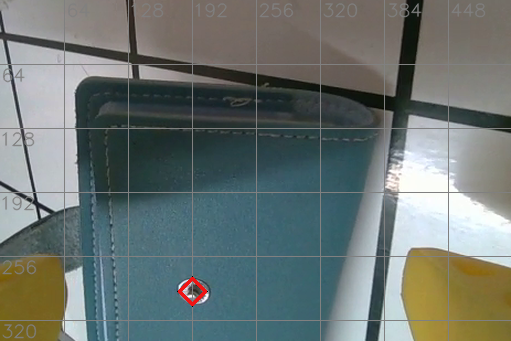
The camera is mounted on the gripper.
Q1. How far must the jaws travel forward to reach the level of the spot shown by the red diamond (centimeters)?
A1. 2.1 centimetres

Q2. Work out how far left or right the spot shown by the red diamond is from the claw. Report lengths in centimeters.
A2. 1.1 centimetres left

